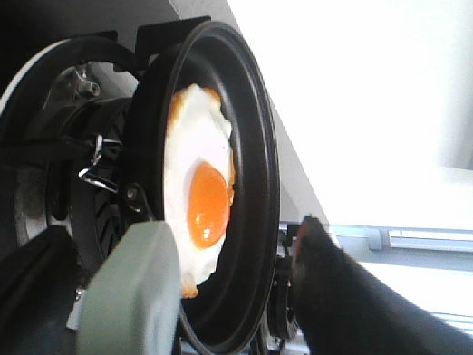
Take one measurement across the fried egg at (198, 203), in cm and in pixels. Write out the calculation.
Physical size: about 10.3 cm
Opposite edges: (198, 86), (198, 283)
Size in pixels = 283 - 86 = 197 px
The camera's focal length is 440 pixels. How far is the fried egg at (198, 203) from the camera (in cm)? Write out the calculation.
Depth = focal length * physical size / size in pixels = 440 * 10.3 / 197 = 23.0 cm
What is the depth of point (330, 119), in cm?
68.6
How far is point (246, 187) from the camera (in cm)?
29.9
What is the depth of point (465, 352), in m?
0.07
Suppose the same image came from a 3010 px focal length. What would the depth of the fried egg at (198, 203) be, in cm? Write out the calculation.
Depth = focal length * physical size / size in pixels = 3010 * 10.3 / 197 = 157.4 cm
